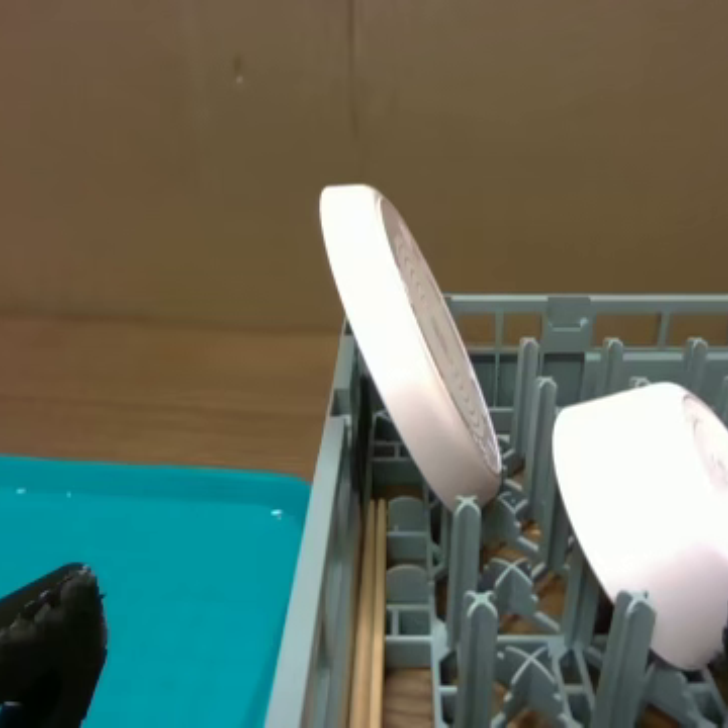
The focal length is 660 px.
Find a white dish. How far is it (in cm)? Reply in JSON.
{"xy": [399, 314], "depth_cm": 26.1}
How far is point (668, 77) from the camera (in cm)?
51.5
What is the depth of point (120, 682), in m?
0.29
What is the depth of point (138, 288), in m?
0.66
